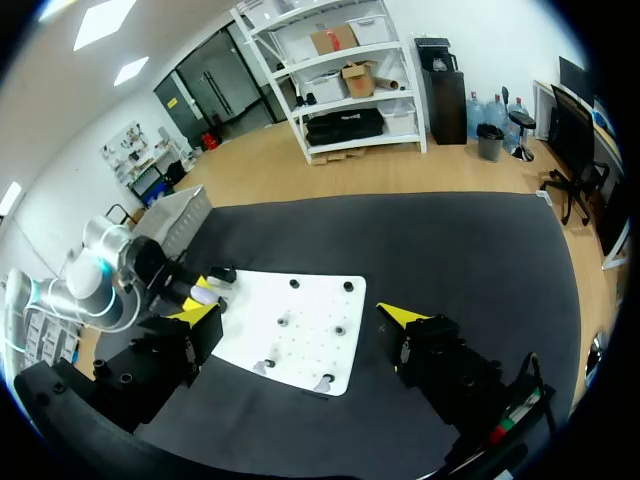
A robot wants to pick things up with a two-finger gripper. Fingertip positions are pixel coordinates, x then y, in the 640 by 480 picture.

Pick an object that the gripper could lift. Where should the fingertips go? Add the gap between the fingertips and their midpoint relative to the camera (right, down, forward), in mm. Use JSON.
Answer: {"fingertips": [[223, 287], [242, 269]], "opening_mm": 48, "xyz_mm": [-131, 79, 355]}

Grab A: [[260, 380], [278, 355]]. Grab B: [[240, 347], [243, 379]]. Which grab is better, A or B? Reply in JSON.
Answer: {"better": "A", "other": "misses"}

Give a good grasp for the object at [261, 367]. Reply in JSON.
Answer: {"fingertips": [[267, 351], [271, 386]]}

